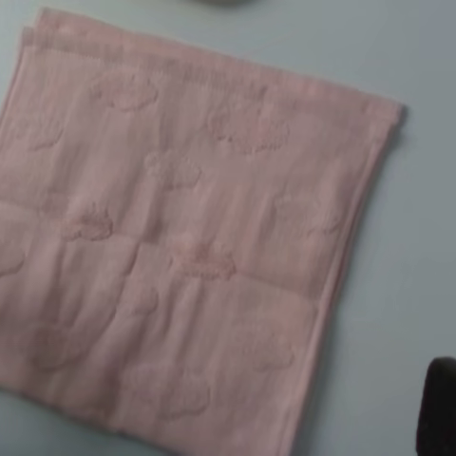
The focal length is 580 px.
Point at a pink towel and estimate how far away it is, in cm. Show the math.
Position in the image: (142, 277)
Edges: (97, 425), (217, 55)
Size in pixels = √((217 - 97)² + (425 - 55)²) = 389 px
Real size ≈ 25.3 cm
Distance from the camera = focal length × real size / size in pixels = 580 × 25.3 / 389 = 37.7 cm
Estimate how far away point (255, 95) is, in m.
0.377
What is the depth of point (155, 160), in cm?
38.1
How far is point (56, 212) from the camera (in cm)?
38.6
